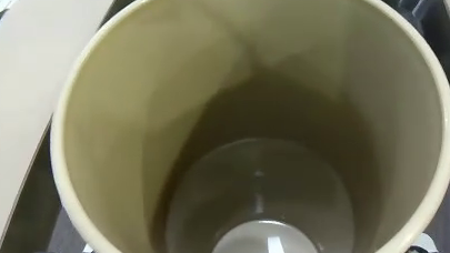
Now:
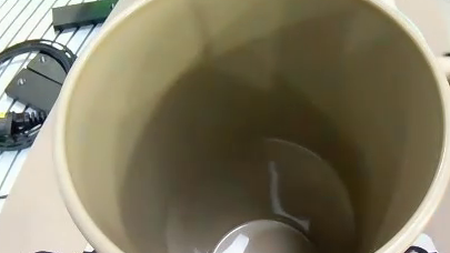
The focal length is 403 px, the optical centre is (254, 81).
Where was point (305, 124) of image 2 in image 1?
moved
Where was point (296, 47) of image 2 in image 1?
moved
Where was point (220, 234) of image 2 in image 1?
moved
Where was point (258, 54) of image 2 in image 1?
moved
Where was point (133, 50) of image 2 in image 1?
moved
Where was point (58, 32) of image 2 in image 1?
out of view
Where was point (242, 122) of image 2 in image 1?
moved
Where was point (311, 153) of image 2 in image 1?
moved
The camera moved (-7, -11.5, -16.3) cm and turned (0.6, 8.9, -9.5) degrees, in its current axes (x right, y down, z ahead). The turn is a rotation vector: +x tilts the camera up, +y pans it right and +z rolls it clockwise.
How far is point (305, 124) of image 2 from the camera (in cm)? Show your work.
Same point in image 1: it moved, so can't triangulate
Depth ~ 14.8 cm
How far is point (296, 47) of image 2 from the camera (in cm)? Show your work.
Same point in image 1: it moved, so can't triangulate
Depth ~ 12.6 cm
